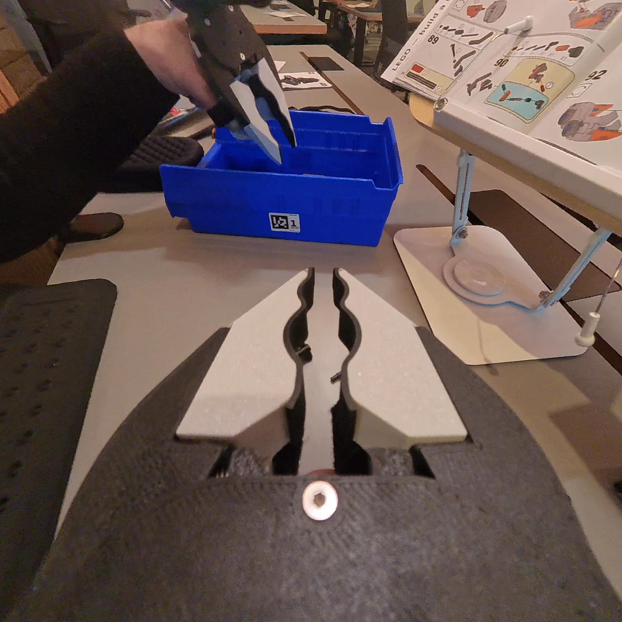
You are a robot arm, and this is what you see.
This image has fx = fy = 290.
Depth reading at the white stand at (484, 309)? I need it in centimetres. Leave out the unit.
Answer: 33.2
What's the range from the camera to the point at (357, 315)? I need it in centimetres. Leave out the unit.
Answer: 9.9
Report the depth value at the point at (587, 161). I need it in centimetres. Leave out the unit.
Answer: 19.0
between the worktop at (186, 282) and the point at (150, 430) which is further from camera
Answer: worktop at (186, 282)
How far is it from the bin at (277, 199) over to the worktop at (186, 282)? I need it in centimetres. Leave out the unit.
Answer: 15.1
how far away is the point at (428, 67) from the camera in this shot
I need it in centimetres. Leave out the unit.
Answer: 29.8
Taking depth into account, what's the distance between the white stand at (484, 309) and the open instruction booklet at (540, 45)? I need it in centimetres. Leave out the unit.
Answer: 24.3
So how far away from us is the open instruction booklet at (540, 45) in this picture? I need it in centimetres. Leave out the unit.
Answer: 22.4
